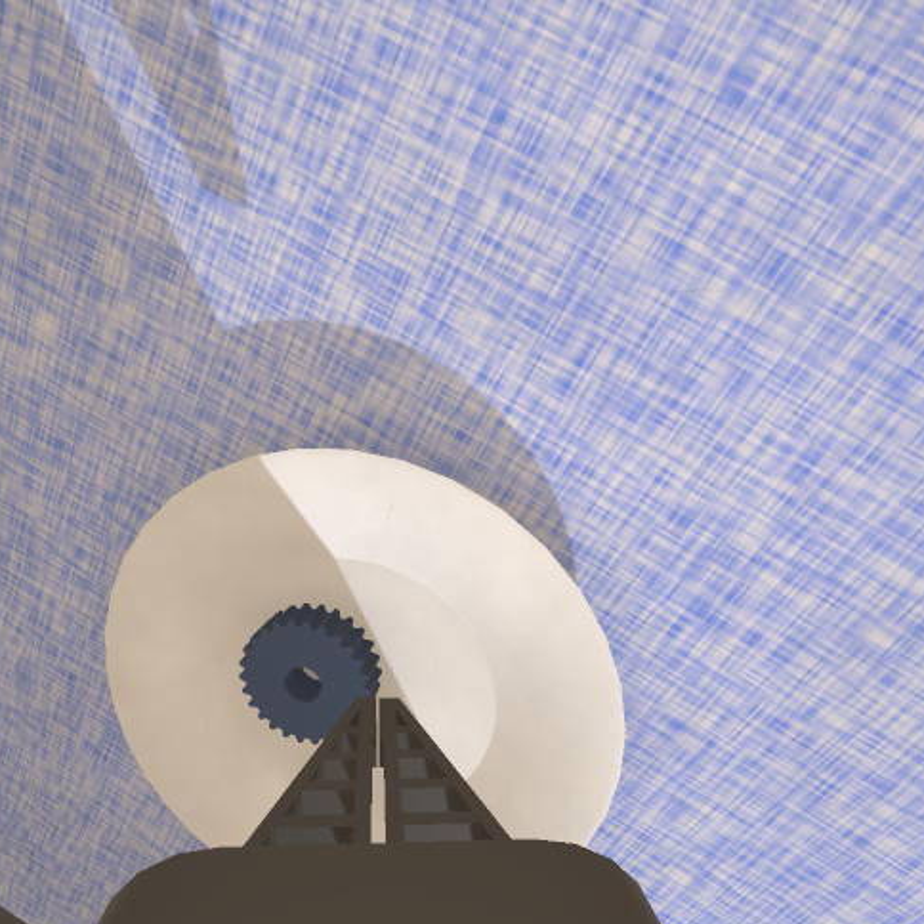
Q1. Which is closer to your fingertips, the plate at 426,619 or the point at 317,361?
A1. Go with the plate.

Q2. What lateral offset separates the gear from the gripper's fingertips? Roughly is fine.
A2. Maybe 1 in to the left.

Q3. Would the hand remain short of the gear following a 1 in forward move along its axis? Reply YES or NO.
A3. YES

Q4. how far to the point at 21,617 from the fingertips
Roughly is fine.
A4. 8 in.

